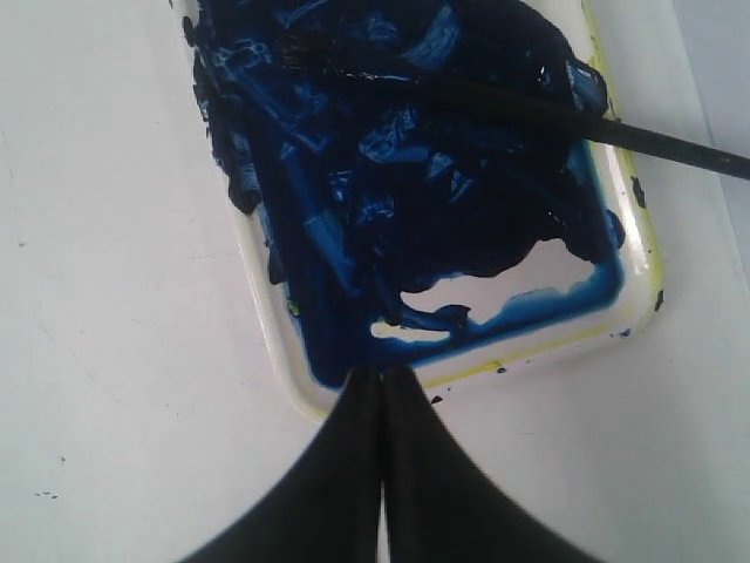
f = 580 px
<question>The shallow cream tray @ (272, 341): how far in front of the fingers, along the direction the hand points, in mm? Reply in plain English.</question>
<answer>Measured along the approach axis, the fingertips are short of the shallow cream tray @ (272, 341) by 134 millimetres.</answer>
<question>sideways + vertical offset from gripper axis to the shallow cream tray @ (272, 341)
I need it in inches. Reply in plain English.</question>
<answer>To center the shallow cream tray @ (272, 341) on the tool axis, the gripper moves 1.9 inches to the left and 2.3 inches down.</answer>
